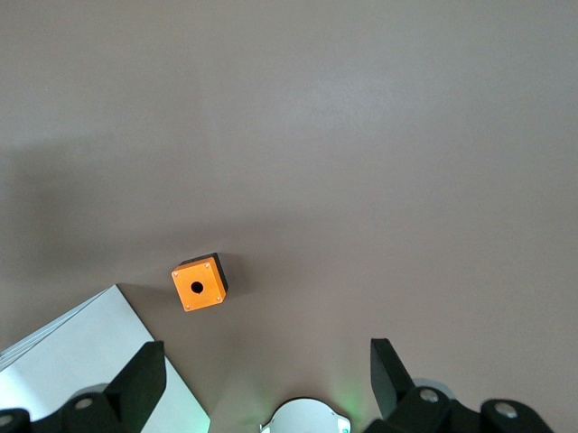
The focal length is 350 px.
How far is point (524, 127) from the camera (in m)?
0.612
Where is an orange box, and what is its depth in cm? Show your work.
Location: (200, 280)
Edges: (177, 290), (223, 275)
Size in pixels = sqrt((223 - 177)^2 + (290 - 275)^2) = 48 px
Actual size ≈ 8.4 cm
Depth = focal length * actual size / size in pixels = 350 * 8.4 / 48 = 61.2 cm
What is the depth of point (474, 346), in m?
0.695
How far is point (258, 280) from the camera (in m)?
0.672
